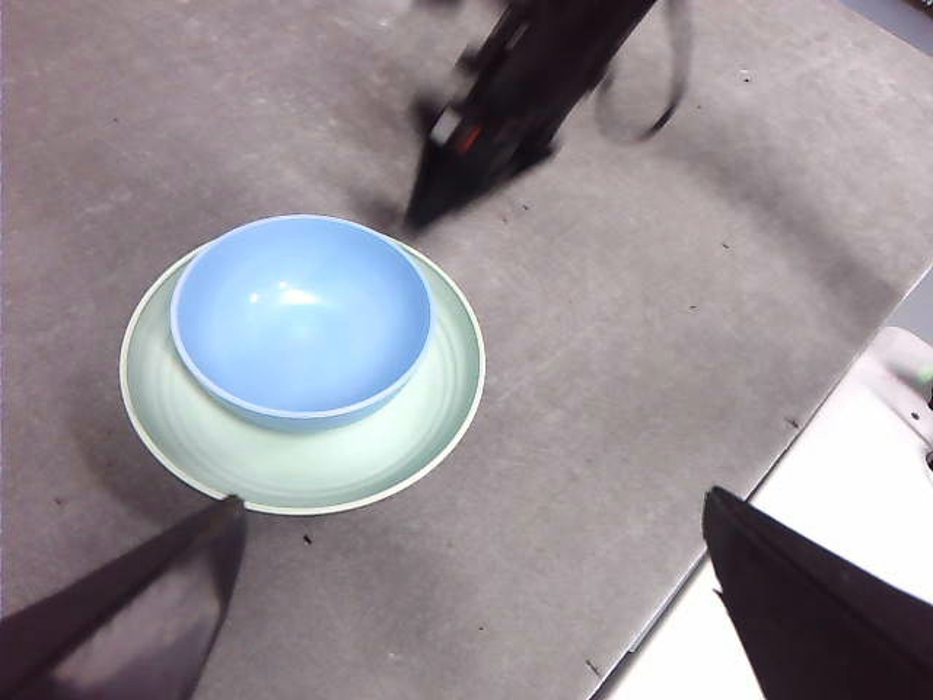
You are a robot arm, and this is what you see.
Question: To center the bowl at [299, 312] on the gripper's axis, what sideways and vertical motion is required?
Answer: Left 10.8 centimeters, down 4.7 centimeters.

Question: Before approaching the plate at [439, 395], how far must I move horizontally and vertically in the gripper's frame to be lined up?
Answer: Left 2.3 centimeters, down 8.6 centimeters.

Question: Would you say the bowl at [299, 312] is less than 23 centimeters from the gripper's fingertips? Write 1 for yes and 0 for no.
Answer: 0

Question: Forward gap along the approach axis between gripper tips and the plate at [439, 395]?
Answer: 24.0 centimeters.

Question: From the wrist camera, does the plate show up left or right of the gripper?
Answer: Left.

